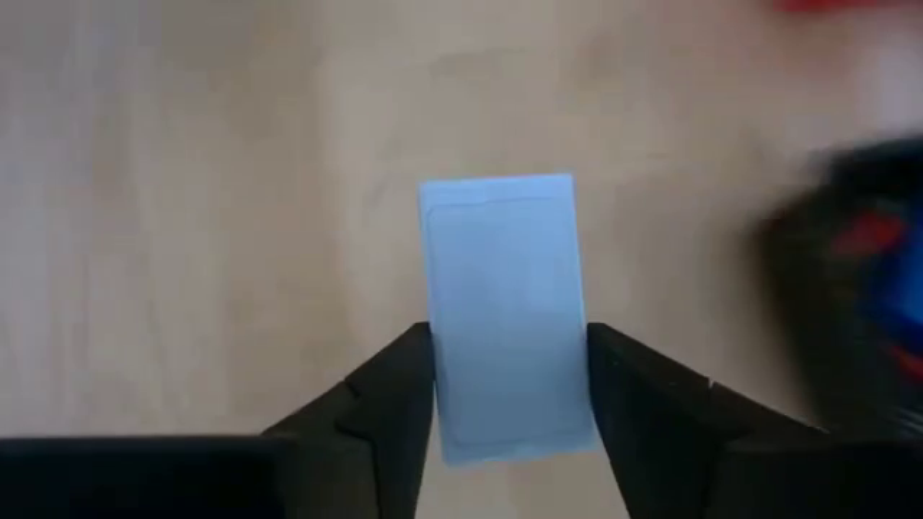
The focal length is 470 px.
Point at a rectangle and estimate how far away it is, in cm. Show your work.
Location: (498, 222)
Edges: (494, 178), (520, 457)
Apparent size = sqrt((520 - 494)^2 + (457 - 178)^2) = 280 px
True size ≈ 6.1 cm
Distance from the camera = focal length * true size / apparent size = 470 * 6.1 / 280 = 10.2 cm
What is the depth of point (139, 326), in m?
0.156
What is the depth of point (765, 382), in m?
0.178
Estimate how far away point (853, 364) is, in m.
0.142
